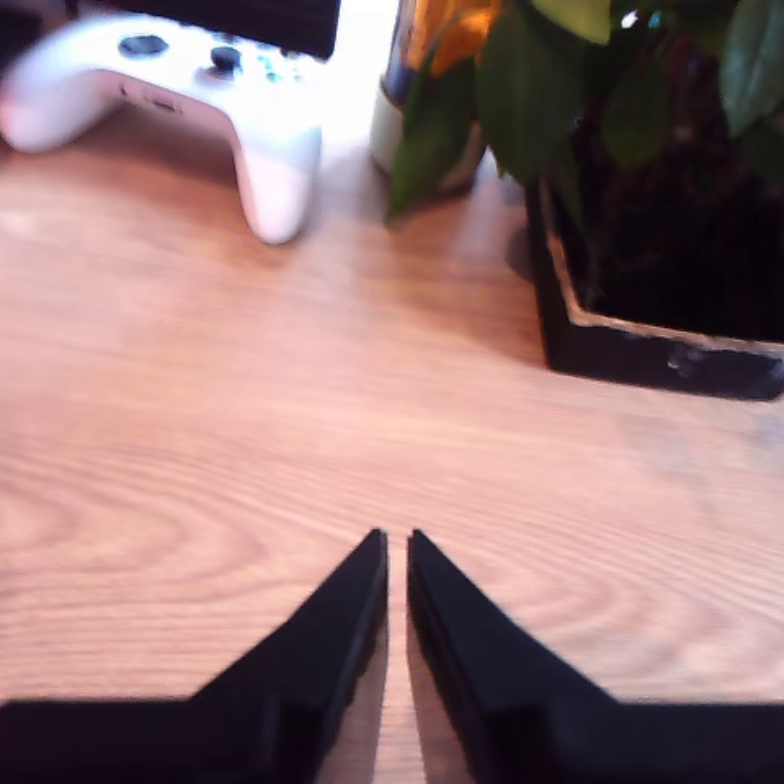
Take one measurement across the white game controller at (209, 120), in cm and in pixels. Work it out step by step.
Real size ≈ 15.2 cm
Edge pixels: (29, 53), (321, 162)
Size in pixels = √((321 − 29)² + (162 − 53)²) = 312 px
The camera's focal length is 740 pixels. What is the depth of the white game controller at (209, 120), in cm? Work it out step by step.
Depth = focal length × real size / size in pixels = 740 × 15.2 / 312 = 36.1 cm
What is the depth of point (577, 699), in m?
0.077
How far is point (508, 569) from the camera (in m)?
0.283
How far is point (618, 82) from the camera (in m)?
0.284
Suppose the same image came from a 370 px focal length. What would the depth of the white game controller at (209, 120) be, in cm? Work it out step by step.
Depth = focal length × real size / size in pixels = 370 × 15.2 / 312 = 18.0 cm
